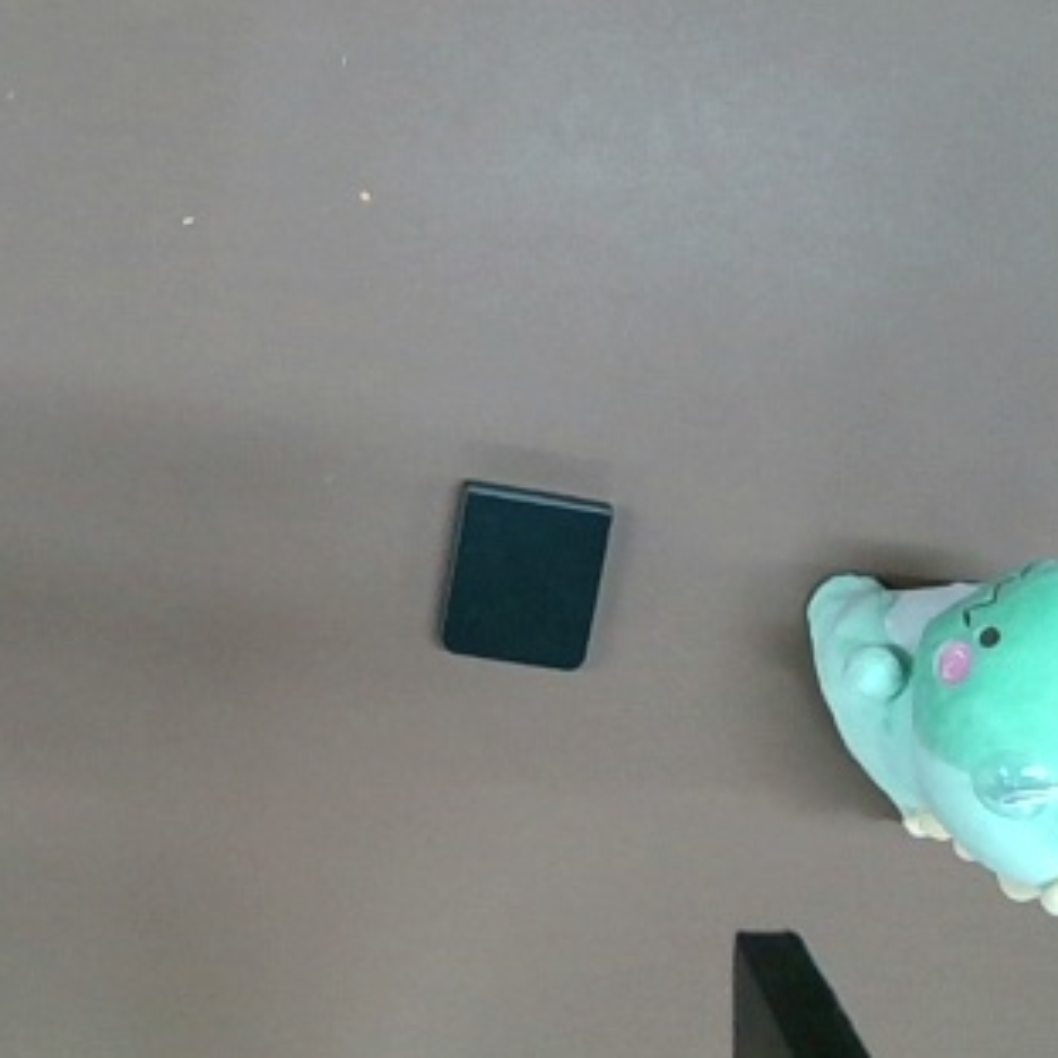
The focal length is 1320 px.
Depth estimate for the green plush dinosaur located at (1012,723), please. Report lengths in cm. 48.1cm or so.
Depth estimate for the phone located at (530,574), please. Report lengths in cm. 63.2cm or so.
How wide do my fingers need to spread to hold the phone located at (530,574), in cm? Around 7.3cm, I'd say.
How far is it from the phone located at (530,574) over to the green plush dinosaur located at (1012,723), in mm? approx 230mm
